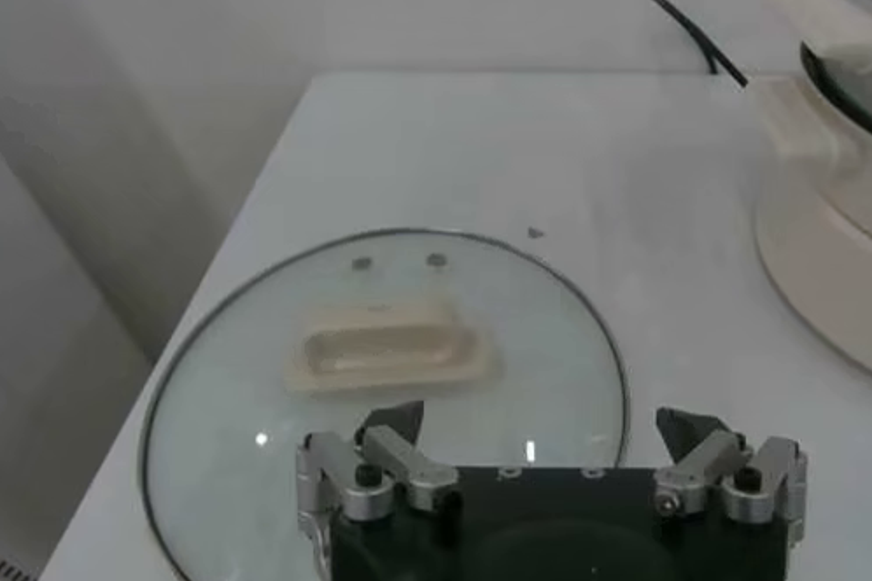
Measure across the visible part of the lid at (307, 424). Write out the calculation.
True size ≈ 28.7 cm
Edge pixels: (142, 498), (587, 301)
Size in pixels = √((587 − 142)² + (498 − 301)²) = 487 px
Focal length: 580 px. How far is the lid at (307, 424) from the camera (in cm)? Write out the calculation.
Depth = focal length × true size ÷ size in pixels = 580 × 28.7 ÷ 487 = 34.2 cm
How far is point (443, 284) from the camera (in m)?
0.409
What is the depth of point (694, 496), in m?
0.150
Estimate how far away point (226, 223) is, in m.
0.781
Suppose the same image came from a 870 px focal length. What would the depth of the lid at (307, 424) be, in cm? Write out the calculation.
Depth = focal length × true size ÷ size in pixels = 870 × 28.7 ÷ 487 = 51.3 cm
